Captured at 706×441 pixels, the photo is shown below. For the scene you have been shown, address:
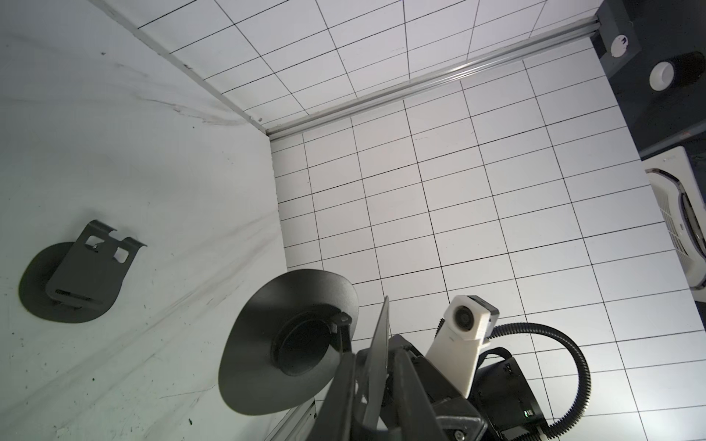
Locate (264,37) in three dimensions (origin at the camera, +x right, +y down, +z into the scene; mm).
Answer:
(-200, -342, 489)

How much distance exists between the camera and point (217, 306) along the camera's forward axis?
18.20 inches

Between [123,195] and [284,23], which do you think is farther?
[284,23]

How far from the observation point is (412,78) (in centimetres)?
69.8

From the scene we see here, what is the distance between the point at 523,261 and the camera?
61.9 cm

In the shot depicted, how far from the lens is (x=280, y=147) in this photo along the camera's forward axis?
0.800 meters

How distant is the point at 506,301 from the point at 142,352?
70.7cm

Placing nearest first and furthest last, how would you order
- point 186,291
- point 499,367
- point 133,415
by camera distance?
point 499,367 → point 133,415 → point 186,291

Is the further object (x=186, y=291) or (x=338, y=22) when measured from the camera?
(x=338, y=22)

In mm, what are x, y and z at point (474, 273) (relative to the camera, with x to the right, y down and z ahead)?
(280, 124, 639)

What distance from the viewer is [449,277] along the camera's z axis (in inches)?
25.59

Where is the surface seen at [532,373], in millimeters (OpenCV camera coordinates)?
(394, 337, 588)

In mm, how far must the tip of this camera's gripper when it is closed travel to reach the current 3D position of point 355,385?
17

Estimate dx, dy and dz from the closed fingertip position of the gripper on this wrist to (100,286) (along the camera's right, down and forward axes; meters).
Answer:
(-0.307, 0.020, 0.192)

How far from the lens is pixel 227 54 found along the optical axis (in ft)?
1.651

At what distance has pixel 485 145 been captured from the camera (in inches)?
26.42

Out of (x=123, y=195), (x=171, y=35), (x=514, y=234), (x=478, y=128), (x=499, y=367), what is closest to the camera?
(x=499, y=367)

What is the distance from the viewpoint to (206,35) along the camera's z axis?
462 millimetres

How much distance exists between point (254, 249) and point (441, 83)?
2.161 feet

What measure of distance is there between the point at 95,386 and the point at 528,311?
77.3 cm

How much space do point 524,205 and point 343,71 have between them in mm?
557

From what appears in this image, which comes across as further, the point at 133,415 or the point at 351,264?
the point at 351,264

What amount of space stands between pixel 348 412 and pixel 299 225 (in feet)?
2.361

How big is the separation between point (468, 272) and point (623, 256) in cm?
34.3

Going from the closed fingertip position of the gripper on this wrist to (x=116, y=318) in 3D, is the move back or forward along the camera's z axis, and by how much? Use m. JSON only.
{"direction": "forward", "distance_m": 0.215}

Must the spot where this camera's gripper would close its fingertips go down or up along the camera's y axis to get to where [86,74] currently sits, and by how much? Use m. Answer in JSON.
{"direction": "up", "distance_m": 0.237}

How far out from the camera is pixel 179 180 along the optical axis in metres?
0.440
